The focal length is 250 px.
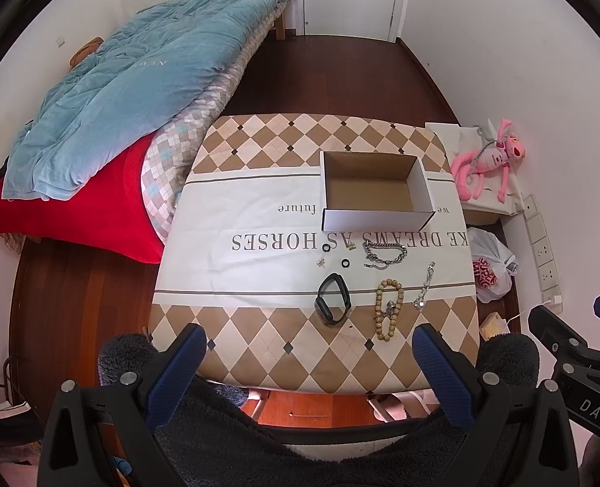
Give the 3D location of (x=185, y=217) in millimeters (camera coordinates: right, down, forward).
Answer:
(-221, -51, 446)

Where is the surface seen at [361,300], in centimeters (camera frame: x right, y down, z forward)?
(9.5, 8.9, 37.4)

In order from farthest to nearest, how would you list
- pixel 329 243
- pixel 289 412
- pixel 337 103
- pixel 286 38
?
pixel 286 38 → pixel 337 103 → pixel 289 412 → pixel 329 243

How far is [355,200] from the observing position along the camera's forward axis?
0.445 metres

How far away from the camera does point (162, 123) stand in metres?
0.498

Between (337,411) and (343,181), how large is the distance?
0.681 metres

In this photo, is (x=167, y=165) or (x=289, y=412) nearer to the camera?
(x=167, y=165)

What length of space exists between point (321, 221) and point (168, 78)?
52.0 cm

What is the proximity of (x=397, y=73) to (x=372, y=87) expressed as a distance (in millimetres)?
367

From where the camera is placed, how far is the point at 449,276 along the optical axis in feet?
1.252

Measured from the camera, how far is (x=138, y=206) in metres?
0.483

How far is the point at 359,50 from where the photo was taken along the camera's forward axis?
1609mm

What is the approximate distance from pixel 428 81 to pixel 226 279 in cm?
185.3

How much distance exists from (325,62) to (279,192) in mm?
1625

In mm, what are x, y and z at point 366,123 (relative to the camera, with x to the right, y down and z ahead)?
(156, -290, 537)

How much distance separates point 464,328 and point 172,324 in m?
0.495

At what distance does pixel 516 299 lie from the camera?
0.691 m

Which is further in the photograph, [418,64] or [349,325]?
[418,64]

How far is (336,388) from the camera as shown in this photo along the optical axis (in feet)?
1.054

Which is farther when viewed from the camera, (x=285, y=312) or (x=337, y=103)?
(x=337, y=103)

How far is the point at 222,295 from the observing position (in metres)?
0.384

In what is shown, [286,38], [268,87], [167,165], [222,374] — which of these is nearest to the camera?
[222,374]

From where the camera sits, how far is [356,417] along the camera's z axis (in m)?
0.649
